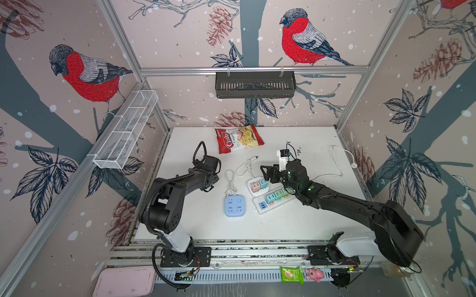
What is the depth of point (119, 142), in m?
0.75
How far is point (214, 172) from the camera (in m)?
0.90
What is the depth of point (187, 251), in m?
0.64
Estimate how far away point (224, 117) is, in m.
1.22
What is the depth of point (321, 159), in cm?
106.5
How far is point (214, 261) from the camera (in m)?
0.74
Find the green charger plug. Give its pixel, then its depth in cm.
(278, 195), 84.9 cm
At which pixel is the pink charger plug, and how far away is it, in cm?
(255, 187), 87.5 cm
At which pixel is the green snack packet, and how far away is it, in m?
(288, 275), 0.695 m
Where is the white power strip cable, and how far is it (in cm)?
(354, 165), 101.8 cm
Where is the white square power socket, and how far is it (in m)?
(261, 192), 0.903 m
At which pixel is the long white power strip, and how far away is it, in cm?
(280, 202), 87.1 cm
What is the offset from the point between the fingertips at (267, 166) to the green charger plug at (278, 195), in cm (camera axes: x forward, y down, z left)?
0.3, 13.4, -5.2
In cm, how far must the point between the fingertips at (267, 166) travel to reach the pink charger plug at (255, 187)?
12.2
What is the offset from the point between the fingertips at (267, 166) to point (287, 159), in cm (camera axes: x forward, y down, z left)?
-10.8, -4.7, -7.0
